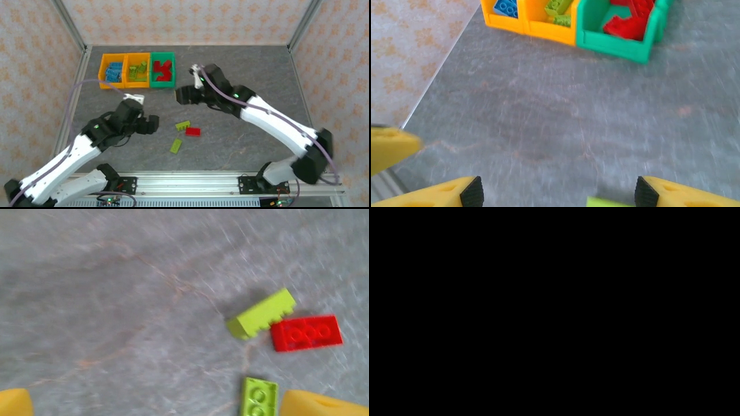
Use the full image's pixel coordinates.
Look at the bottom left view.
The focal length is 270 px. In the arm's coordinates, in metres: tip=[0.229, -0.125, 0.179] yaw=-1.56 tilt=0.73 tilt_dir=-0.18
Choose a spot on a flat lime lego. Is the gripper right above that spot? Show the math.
Flat lime lego: pixel (257, 413)
Where the gripper would land: (129, 385)
Error right in the picture ≈ 0.125 m
Error up in the picture ≈ -0.028 m
Picture right, in the arm's axes = (cos(yaw), sin(yaw)) = (cos(-1.56), sin(-1.56)) = (0.011, -1.000)
Picture up, in the arm's axes = (-sin(yaw), cos(yaw)) = (1.000, 0.011)
Move = error right × picture right + error up × picture up = 0.125 × (0.011, -1.000) + (-0.028) × (1.000, 0.011) = (-0.027, -0.125) m
Target = tip + move = (0.229, -0.125) + (-0.027, -0.125) = (0.202, -0.250) m
Distance to move = √((-0.027)² + (-0.125)²) = 0.128 m
Lined up (within 0.02 m)? 0.128 ≥ 0.02, so no
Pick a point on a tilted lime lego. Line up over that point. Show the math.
Tilted lime lego: pixel (261, 314)
Where the gripper would land: (129, 385)
Error right in the picture ≈ 0.126 m
Error up in the picture ≈ 0.065 m
Picture right, in the arm's axes = (cos(yaw), sin(yaw)) = (cos(-1.56), sin(-1.56)) = (0.011, -1.000)
Picture up, in the arm's axes = (-sin(yaw), cos(yaw)) = (1.000, 0.011)
Move = error right × picture right + error up × picture up = 0.126 × (0.011, -1.000) + 0.065 × (1.000, 0.011) = (0.066, -0.125) m
Target = tip + move = (0.229, -0.125) + (0.066, -0.125) = (0.295, -0.250) m
Distance to move = √(0.066² + (-0.125)²) = 0.141 m
Lined up before the move (within 0.02 m)? 0.141 ≥ 0.02, so no
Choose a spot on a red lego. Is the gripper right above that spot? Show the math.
Red lego: pixel (306, 333)
Where the gripper would land: (129, 385)
Error right in the picture ≈ 0.182 m
Error up in the picture ≈ 0.049 m
Picture right, in the arm's axes = (cos(yaw), sin(yaw)) = (cos(-1.56), sin(-1.56)) = (0.011, -1.000)
Picture up, in the arm's axes = (-sin(yaw), cos(yaw)) = (1.000, 0.011)
Move = error right × picture right + error up × picture up = 0.182 × (0.011, -1.000) + 0.049 × (1.000, 0.011) = (0.051, -0.181) m
Target = tip + move = (0.229, -0.125) + (0.051, -0.181) = (0.280, -0.306) m
Distance to move = √(0.051² + (-0.181)²) = 0.188 m
Lined up (within 0.02 m)? 0.188 ≥ 0.02, so no
